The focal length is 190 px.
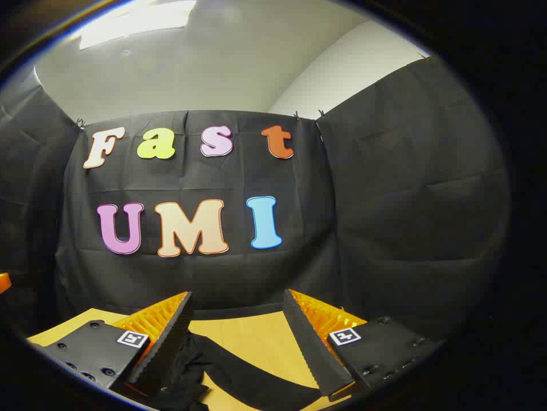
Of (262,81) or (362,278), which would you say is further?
(262,81)

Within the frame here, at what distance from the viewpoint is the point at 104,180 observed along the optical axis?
2.464 feet

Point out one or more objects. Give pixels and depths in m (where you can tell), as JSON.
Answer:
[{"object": "table", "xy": [249, 333], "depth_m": 0.536}, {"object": "long black sleeve", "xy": [249, 371]}]

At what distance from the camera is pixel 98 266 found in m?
0.601

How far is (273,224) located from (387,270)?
26.82 inches

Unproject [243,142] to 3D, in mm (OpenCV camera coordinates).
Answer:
(-173, -463, 1141)

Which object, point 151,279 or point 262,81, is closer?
point 151,279

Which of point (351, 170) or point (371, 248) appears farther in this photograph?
point (351, 170)

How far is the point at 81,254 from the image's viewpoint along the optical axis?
57.0cm

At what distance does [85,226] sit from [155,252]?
1.594 feet

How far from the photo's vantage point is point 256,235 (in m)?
0.951

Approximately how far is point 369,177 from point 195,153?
1.009 meters

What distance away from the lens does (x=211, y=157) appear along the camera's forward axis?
3.434 ft

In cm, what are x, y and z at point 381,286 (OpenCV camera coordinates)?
(60.0, 44.6, 78.3)

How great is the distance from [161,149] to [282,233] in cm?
91.6

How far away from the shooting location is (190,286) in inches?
29.95

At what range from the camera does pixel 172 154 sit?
970 mm

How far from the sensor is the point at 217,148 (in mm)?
1081
